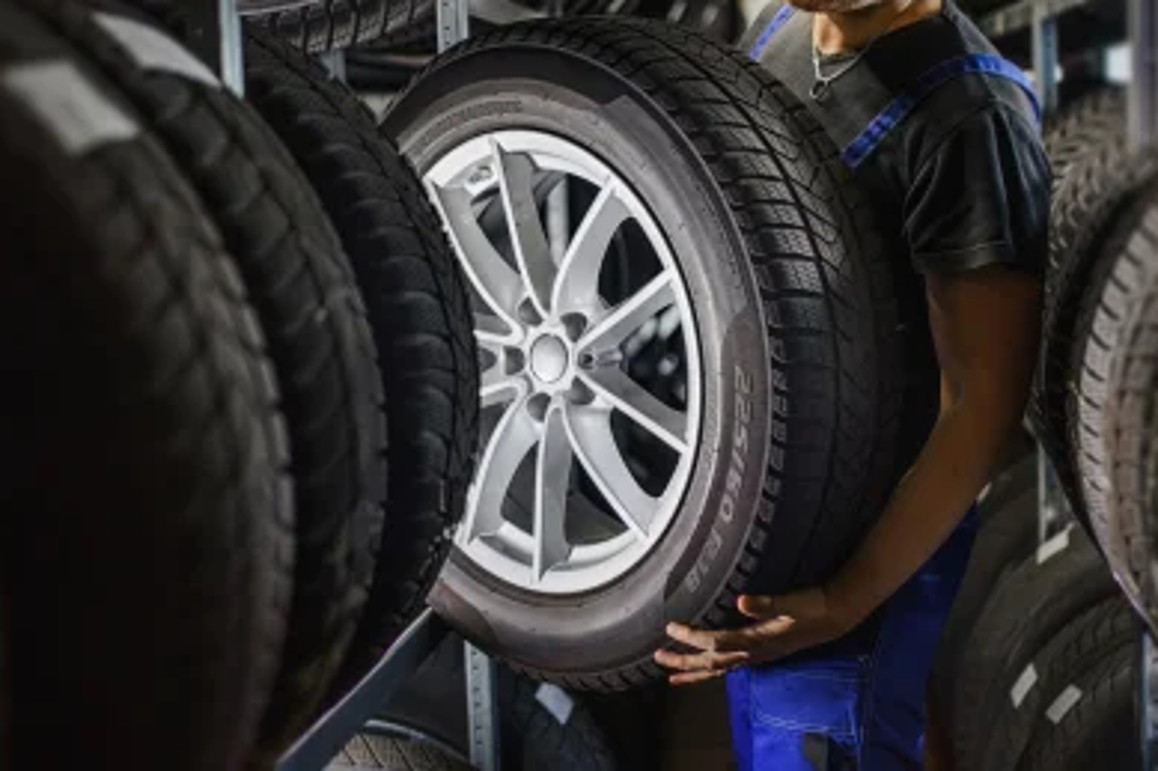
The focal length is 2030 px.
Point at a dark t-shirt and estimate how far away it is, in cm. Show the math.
Pixel: (927, 165)
Edges: (891, 34), (933, 427)
Apparent size = √((933 − 891)² + (427 − 34)²) = 395 px
True size ≈ 43.5 cm
Distance from the camera = focal length × true size / apparent size = 2030 × 43.5 / 395 = 223.6 cm
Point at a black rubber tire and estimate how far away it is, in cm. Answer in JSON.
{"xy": [284, 308], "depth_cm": 162.4}
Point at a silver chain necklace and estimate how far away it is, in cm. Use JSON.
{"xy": [820, 72], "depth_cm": 242.4}
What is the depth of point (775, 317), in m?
2.109
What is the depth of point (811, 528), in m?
2.136
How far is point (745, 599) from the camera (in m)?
2.155
